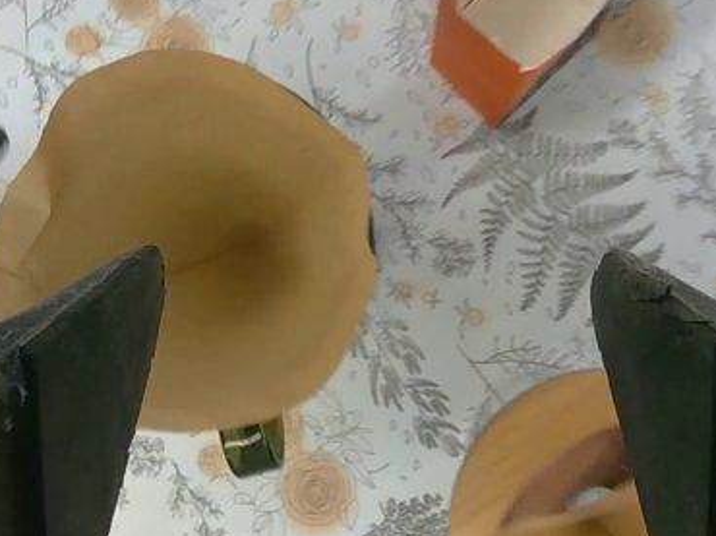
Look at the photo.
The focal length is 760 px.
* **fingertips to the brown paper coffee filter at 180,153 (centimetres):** 10.2
